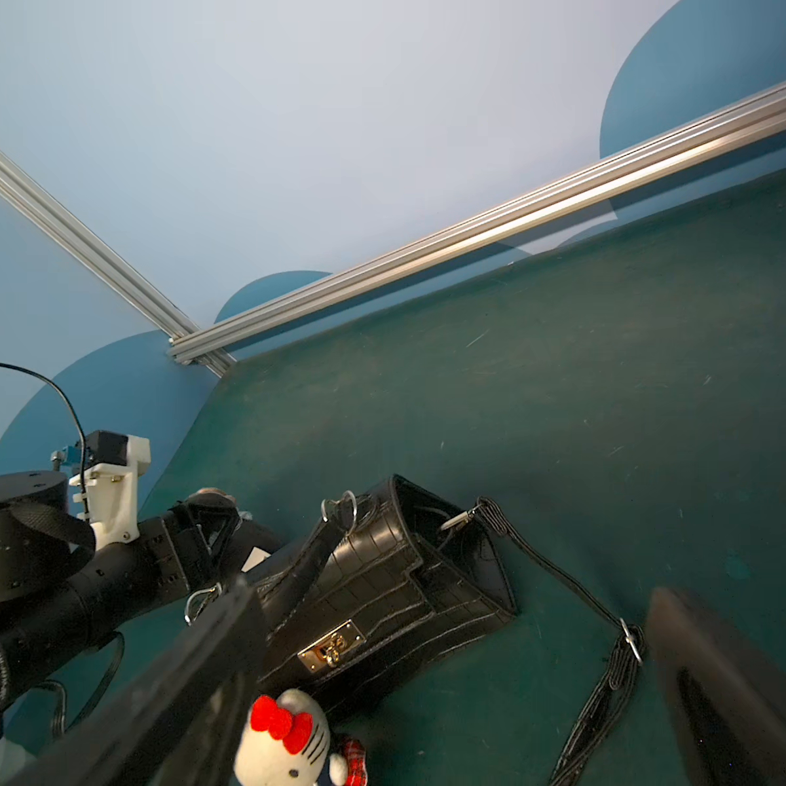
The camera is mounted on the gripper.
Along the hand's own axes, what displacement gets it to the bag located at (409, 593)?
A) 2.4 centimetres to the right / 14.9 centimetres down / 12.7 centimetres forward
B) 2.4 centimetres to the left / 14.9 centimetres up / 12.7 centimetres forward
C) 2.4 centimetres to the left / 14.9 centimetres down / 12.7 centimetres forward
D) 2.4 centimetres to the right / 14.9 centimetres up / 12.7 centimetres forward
C
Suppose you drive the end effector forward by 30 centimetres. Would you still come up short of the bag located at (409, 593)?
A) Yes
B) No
B
